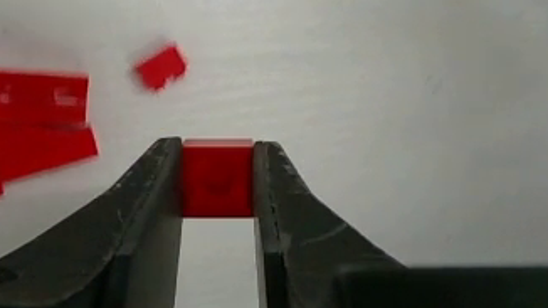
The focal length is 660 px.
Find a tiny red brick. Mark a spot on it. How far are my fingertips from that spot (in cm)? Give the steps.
Where the fingertips would meet: pixel (228, 155), depth ≈ 14.9 cm
Tiny red brick: pixel (217, 182), depth ≈ 13.8 cm
Forward = object depth - fingertip depth = 13.8 - 14.9 = -1.1 cm
Right of the fingertips ≈ -0.2 cm
Down from the fingertips ≈ 0.4 cm
Straight-line distance = √(forward² + right² + down²) = √((-1.1)² + (-0.2)² + 0.4²) = 1.2 cm
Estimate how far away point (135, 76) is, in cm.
22.7
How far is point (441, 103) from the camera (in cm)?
26.0
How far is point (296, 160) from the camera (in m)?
0.244
